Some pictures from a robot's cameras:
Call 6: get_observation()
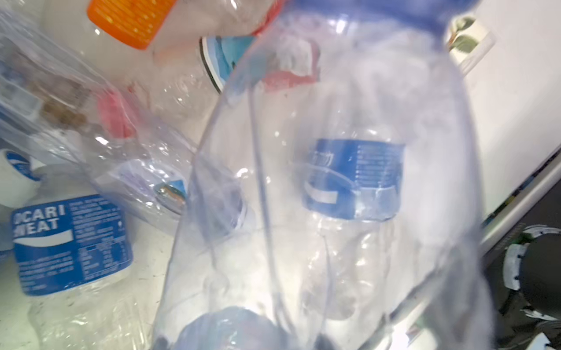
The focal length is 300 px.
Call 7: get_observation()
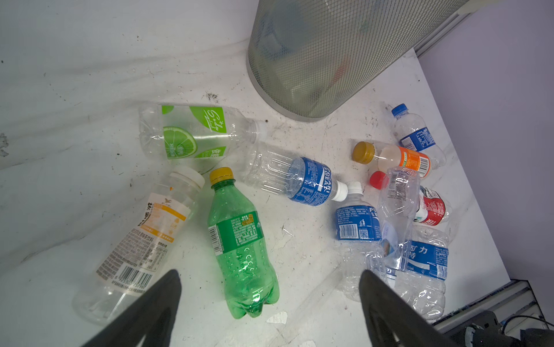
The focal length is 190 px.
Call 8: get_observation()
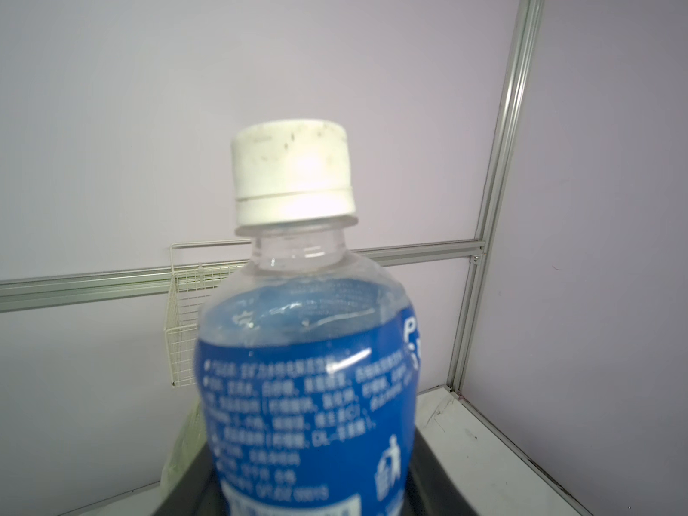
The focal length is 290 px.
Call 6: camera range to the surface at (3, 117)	126 mm
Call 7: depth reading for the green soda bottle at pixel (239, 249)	211 mm
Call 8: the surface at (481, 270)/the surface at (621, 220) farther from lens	the surface at (481, 270)
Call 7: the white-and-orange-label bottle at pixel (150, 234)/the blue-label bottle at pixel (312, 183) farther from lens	the blue-label bottle
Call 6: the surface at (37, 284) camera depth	146 mm
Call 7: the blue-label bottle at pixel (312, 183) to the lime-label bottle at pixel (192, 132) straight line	167 mm
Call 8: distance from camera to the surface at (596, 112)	556 mm
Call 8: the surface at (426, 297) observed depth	743 mm
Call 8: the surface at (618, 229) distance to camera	548 mm
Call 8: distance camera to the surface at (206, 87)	399 mm
